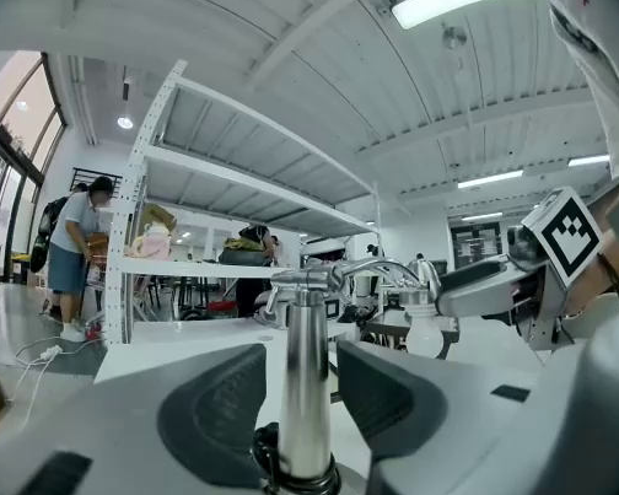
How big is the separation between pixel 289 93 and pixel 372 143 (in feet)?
4.641

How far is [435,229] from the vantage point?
4.494m

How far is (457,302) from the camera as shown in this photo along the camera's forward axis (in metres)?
0.144

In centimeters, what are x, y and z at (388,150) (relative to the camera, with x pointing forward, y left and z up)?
(237.0, -113.4, 137.9)

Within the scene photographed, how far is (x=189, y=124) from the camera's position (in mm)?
849

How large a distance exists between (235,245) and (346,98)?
1.960 meters

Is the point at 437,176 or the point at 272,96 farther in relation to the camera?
the point at 437,176

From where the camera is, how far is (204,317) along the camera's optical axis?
143.9 cm

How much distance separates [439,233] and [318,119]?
14.041ft

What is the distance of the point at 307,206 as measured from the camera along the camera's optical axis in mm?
1089

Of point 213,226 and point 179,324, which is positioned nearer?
point 179,324

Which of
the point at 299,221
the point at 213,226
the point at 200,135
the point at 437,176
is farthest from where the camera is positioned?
the point at 213,226

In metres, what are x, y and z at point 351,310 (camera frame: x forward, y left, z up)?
(1.420, -0.340, -0.499)

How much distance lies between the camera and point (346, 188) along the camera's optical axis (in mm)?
1786

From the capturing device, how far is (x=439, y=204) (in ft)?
14.620

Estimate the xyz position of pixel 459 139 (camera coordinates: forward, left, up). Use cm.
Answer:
(209.5, -222.8, 158.9)

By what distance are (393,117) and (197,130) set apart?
2.200 metres

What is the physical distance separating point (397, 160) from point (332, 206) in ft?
5.533

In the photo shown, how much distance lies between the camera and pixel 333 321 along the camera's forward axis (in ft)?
4.477

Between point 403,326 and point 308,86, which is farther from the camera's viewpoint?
point 308,86

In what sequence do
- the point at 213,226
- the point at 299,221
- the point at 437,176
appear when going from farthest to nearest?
the point at 213,226 > the point at 437,176 > the point at 299,221

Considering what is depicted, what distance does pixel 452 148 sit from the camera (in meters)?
2.321

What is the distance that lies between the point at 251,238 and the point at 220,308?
30.73 inches
